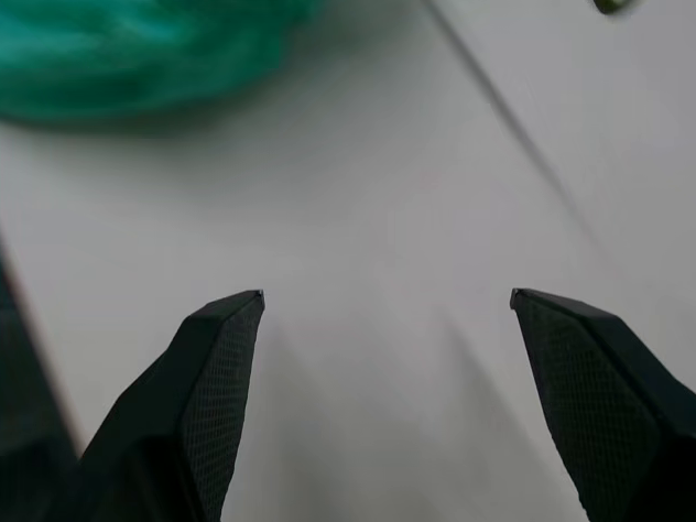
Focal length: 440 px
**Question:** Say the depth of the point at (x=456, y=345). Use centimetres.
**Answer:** 14.8 centimetres

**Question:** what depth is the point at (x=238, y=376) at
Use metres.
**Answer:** 0.082 metres

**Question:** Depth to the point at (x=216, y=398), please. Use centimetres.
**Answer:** 6.9 centimetres

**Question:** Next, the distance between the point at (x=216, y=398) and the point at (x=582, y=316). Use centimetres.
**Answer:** 6.3 centimetres

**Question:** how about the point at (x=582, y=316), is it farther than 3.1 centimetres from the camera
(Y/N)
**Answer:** Y

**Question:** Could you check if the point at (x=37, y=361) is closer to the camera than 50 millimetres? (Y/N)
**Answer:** N

